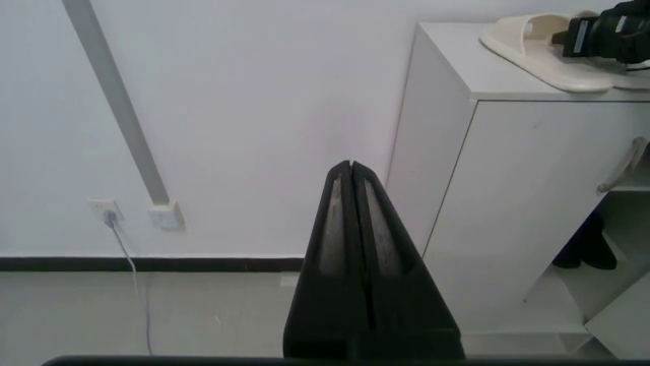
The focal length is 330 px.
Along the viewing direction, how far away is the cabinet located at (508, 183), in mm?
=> It's about 423 mm away.
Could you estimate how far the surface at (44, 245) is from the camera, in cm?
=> It's roughly 94.2 cm from the lens.
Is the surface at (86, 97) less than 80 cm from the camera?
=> Yes
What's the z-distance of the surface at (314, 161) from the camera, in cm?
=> Somewhere near 74.3 cm.
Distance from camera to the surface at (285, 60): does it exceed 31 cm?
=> Yes
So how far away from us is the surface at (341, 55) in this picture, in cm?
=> Maybe 58.6 cm.
